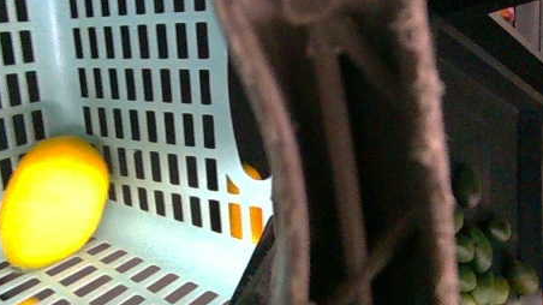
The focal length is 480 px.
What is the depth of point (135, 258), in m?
0.314
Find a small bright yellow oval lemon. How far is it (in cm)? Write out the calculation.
Location: (53, 199)
Endpoints: (24, 268), (83, 139)
Size in the image = √((83 − 24)² + (268 − 139)²) = 142 px
Physical size ≈ 8.5 cm
Distance = focal length × physical size / size in the image = 480 × 8.5 / 142 = 28.7 cm
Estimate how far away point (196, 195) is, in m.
0.300
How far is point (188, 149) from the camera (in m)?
0.294
